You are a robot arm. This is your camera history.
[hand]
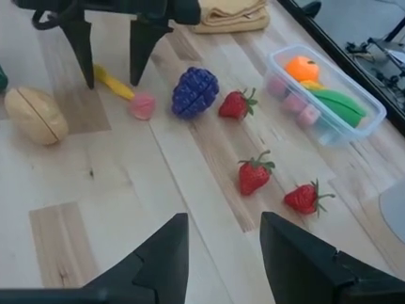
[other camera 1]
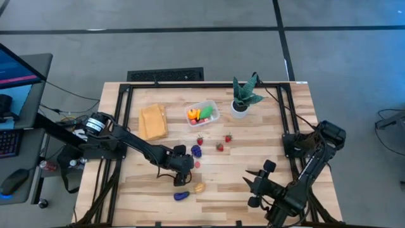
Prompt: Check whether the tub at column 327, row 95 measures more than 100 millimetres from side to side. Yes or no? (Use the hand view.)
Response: yes

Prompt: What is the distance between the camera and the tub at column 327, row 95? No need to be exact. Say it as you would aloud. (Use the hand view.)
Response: four hundred thirty-three millimetres

